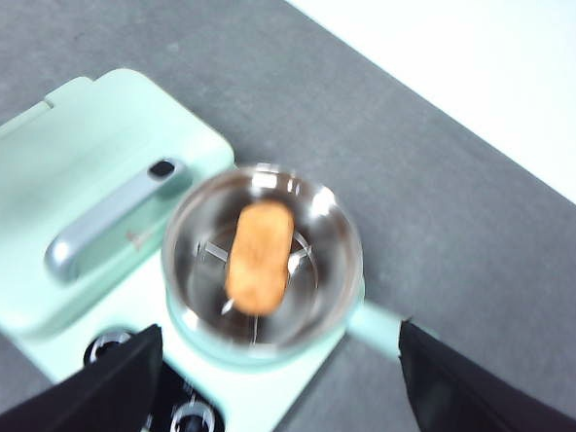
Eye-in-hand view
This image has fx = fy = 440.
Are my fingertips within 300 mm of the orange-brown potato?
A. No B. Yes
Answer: B. Yes
